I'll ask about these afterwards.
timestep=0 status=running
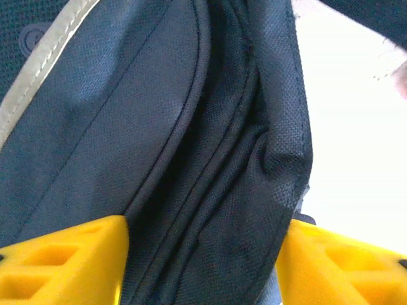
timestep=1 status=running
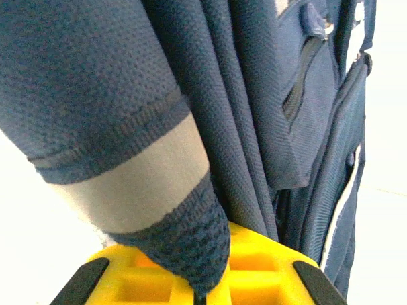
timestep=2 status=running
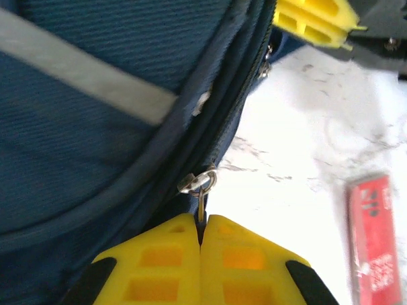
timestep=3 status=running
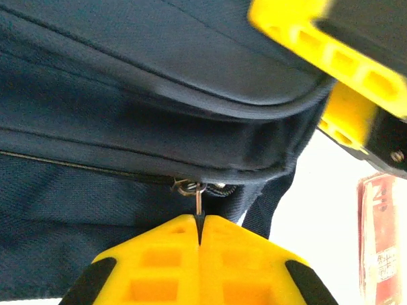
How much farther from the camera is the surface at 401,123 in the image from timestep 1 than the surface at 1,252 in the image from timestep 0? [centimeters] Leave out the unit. 48.0
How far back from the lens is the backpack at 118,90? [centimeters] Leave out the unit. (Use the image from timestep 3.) 8.1
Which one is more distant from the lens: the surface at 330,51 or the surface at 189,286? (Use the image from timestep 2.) surface at 330,51
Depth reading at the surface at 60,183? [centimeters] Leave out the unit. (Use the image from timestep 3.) 8.4
